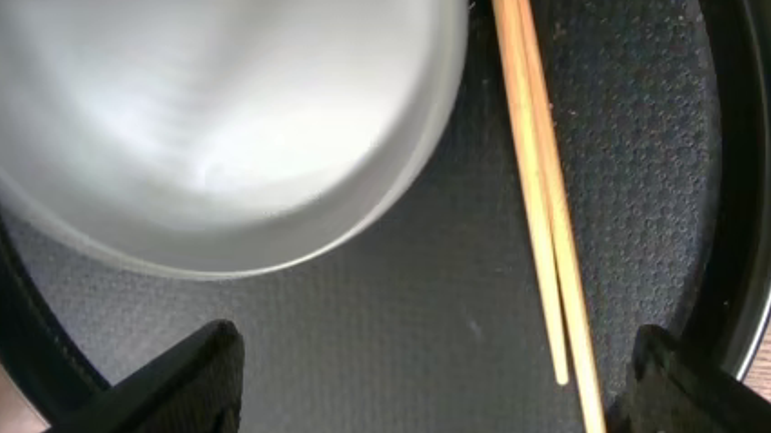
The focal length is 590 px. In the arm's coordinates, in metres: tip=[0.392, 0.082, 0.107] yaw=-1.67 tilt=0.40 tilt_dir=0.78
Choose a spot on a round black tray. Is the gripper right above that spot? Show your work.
Round black tray: at (661, 37)
Where the gripper would land: (531, 193)
Error right in the image ≈ 0.036 m
Error up in the image ≈ 0.049 m
Image right, in the arm's axes = (cos(yaw), sin(yaw)) = (cos(-1.67), sin(-1.67)) = (-0.099, -0.995)
Image up, in the arm's axes = (-sin(yaw), cos(yaw)) = (0.995, -0.099)
Move = error right · image right + error up · image up = 0.036 · (-0.099, -0.995) + 0.049 · (0.995, -0.099) = (0.045, -0.041) m
New position = tip + move = (0.392, 0.082) + (0.045, -0.041) = (0.437, 0.041) m
Distance to move = √(0.045² + (-0.041)²) = 0.061 m
Lined up (within 0.02 m)? 0.061 ≥ 0.02, so no
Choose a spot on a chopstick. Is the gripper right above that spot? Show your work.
Chopstick: at (528, 96)
Where the gripper would land: (531, 193)
Error right in the image ≈ -0.001 m
Error up in the image ≈ 0.031 m
Image right, in the arm's axes = (cos(yaw), sin(yaw)) = (cos(-1.67), sin(-1.67)) = (-0.099, -0.995)
Image up, in the arm's axes = (-sin(yaw), cos(yaw)) = (0.995, -0.099)
Move = error right · image right + error up · image up = -0.001 · (-0.099, -0.995) + 0.031 · (0.995, -0.099) = (0.031, -0.002) m
New position = tip + move = (0.392, 0.082) + (0.031, -0.002) = (0.423, 0.080) m
Distance to move = √(0.031² + (-0.002)²) = 0.031 m
Lined up (within 0.02 m)? 0.031 ≥ 0.02, so no
